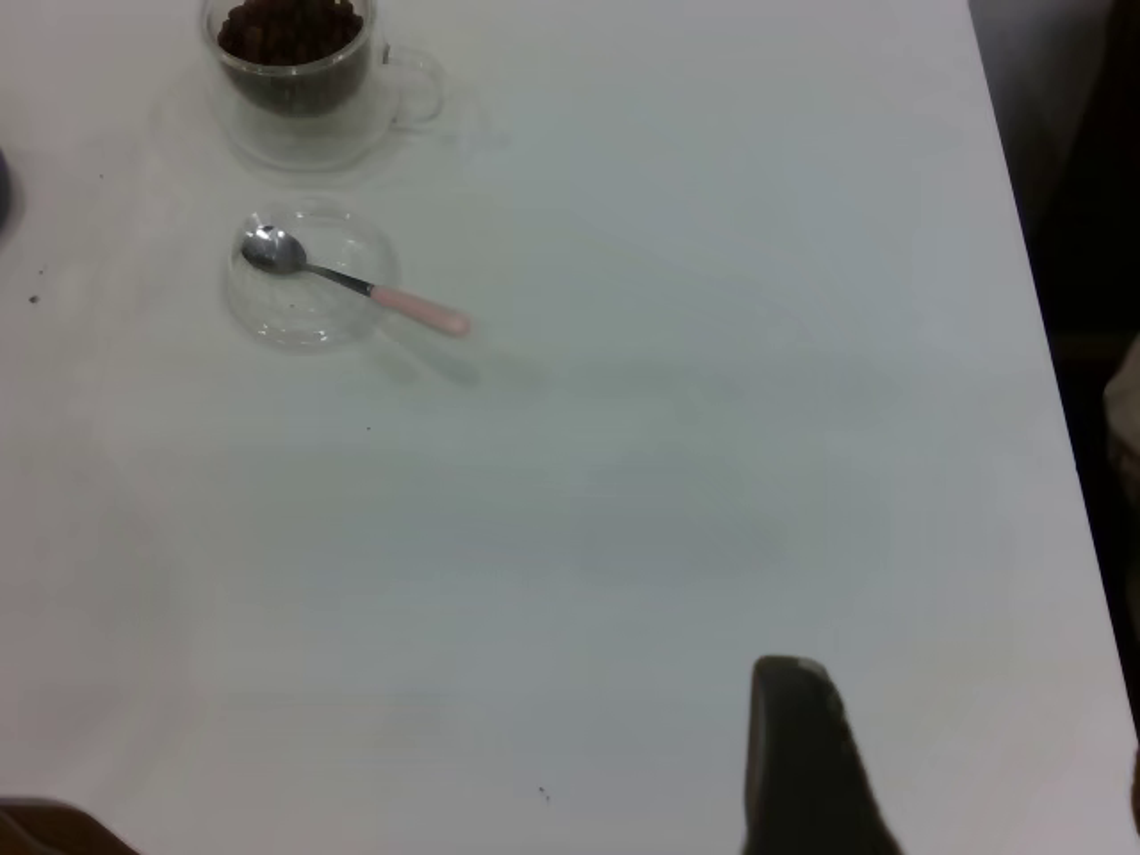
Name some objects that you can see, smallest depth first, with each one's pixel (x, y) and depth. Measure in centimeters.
1. clear glass saucer: [305, 310]; 54.7 cm
2. spoon with pink handle: [271, 250]; 55.9 cm
3. clear glass cup: [325, 113]; 57.5 cm
4. clear glass saucer: [339, 138]; 60.0 cm

